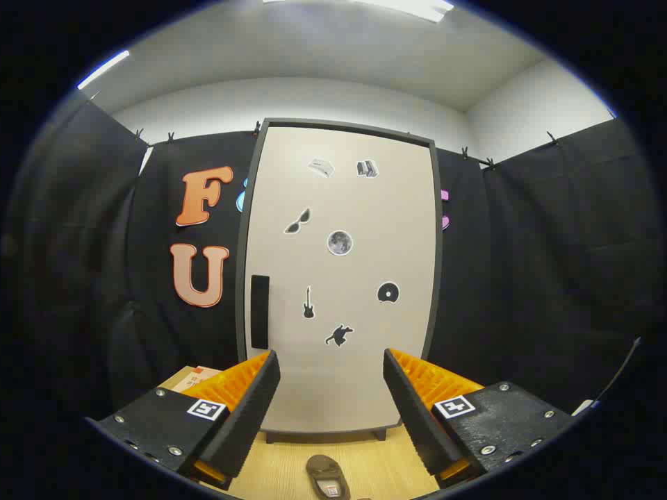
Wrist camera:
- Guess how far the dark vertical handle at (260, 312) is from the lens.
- 34.9 centimeters
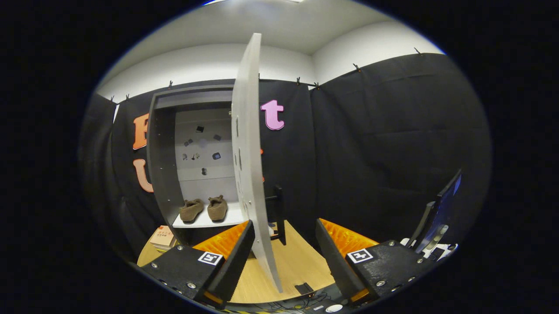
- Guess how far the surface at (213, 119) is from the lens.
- 68.3 centimeters
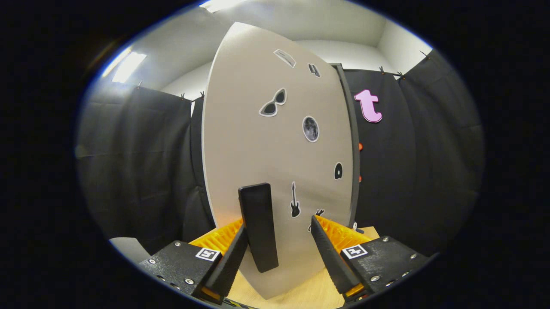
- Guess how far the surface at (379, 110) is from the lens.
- 64.0 centimeters
